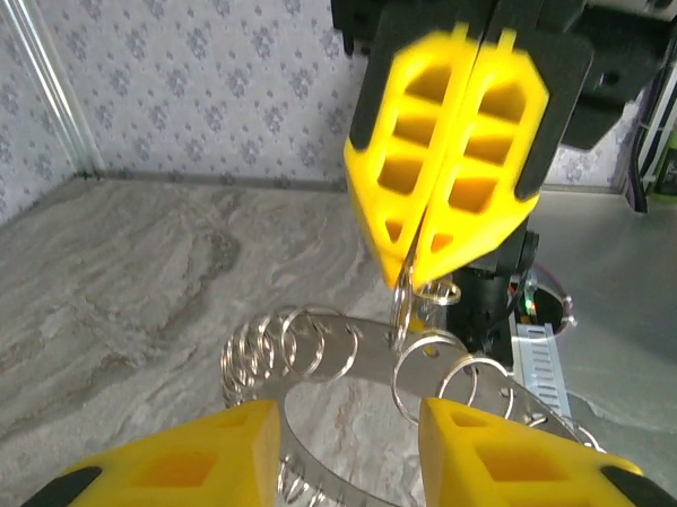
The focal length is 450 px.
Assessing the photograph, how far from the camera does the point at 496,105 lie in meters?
0.12

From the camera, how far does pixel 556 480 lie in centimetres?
6.3

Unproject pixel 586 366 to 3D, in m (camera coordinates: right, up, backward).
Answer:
(0.260, -0.119, -0.459)

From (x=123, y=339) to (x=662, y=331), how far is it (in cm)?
62.1

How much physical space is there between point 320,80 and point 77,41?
442 mm

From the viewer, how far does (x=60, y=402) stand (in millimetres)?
458

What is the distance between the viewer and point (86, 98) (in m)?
0.85

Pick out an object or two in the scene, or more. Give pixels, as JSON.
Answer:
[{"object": "keyring", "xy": [401, 308]}]

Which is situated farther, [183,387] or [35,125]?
[35,125]

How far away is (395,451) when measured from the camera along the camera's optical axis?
0.40 meters

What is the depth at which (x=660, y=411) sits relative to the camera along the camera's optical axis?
413mm

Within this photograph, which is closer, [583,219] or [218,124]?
[583,219]

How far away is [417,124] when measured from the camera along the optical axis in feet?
0.38

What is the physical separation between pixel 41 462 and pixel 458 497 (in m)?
0.48

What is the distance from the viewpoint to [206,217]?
0.73 meters

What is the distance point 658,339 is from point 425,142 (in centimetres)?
50.6

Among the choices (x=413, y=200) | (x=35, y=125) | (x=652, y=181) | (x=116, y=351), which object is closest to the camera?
(x=413, y=200)

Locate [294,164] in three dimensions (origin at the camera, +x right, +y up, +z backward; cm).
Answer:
(-8.4, 16.9, -84.5)
